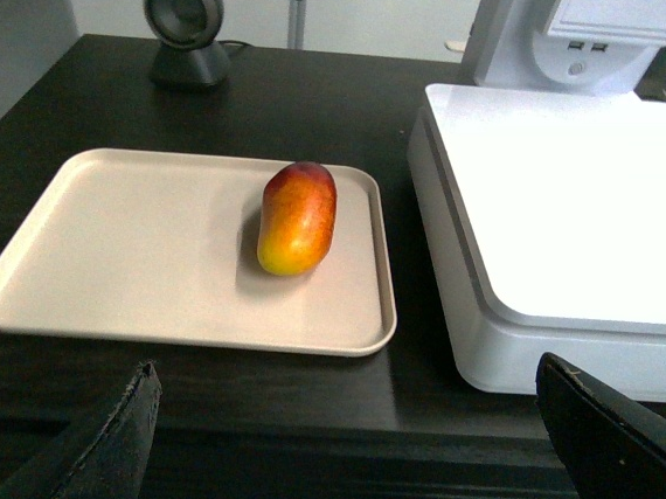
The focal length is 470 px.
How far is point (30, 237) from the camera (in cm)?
38.3
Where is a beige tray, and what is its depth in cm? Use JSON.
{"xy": [134, 248], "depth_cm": 38.7}
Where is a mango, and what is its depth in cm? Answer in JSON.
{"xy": [298, 206], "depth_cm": 35.6}
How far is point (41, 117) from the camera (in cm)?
52.7
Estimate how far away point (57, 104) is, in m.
0.548
